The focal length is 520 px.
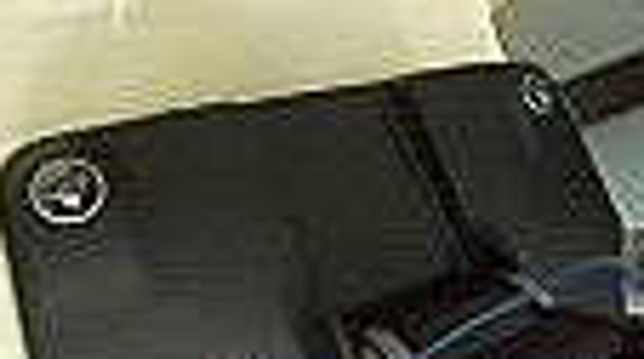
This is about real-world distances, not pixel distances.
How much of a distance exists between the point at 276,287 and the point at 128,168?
0.166 meters

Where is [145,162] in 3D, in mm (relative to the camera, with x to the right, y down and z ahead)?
(-155, -15, 467)

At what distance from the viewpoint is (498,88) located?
0.632 m

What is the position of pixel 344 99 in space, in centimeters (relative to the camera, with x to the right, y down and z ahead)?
(2.7, -9.4, 60.5)

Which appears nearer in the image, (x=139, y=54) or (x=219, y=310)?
(x=219, y=310)

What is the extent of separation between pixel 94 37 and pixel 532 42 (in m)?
0.769

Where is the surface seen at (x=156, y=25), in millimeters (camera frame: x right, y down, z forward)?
(-247, -232, 791)

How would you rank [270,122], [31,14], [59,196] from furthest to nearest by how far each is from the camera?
[31,14] > [270,122] > [59,196]

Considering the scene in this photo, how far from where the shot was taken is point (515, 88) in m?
0.638

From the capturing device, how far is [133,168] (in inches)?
18.22

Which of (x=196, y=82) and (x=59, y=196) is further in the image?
(x=196, y=82)

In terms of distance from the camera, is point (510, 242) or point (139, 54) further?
point (139, 54)

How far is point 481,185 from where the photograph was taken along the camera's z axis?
1.887ft

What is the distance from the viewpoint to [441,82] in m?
0.603

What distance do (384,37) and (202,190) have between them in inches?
22.94

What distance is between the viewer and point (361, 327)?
43.5 centimetres

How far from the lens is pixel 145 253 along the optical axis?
0.449 metres

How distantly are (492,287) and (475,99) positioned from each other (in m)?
0.250

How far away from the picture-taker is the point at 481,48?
102.4 centimetres

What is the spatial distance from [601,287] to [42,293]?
579 mm

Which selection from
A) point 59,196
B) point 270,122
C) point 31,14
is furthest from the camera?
point 31,14

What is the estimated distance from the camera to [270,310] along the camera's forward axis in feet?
1.511

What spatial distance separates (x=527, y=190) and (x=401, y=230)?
167 millimetres
